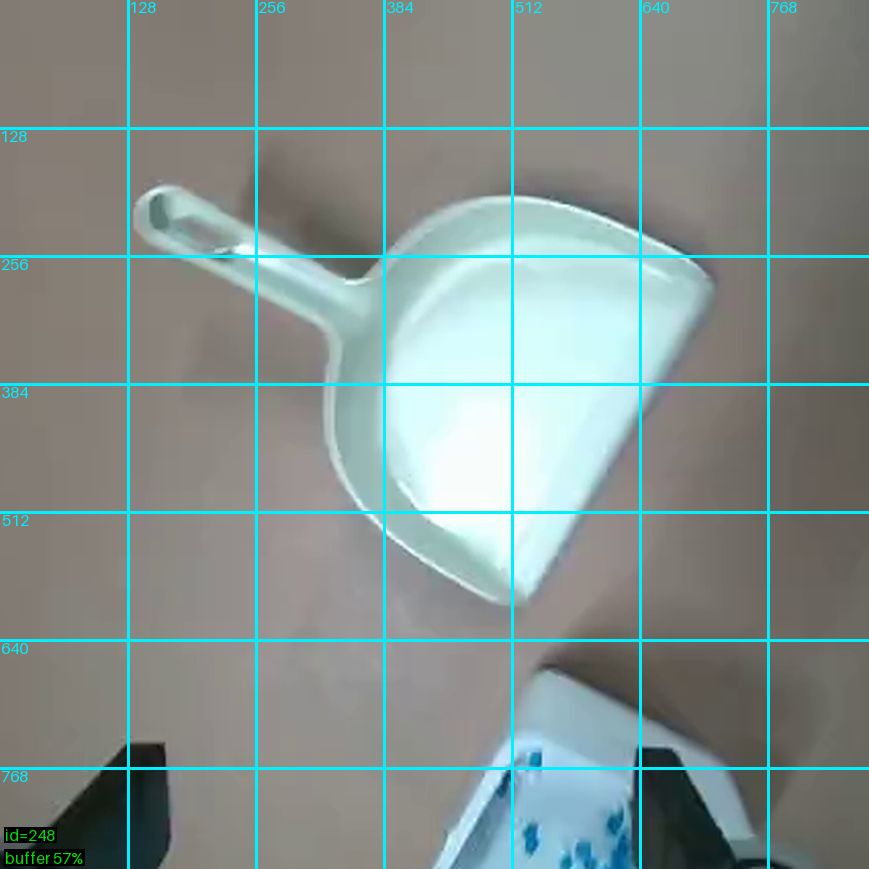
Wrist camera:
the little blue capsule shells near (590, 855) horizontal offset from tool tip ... Right 3.8 inches
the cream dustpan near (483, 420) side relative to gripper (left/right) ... Right
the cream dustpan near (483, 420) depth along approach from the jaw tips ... 14.0 inches
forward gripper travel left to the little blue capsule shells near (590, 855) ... 13.4 inches
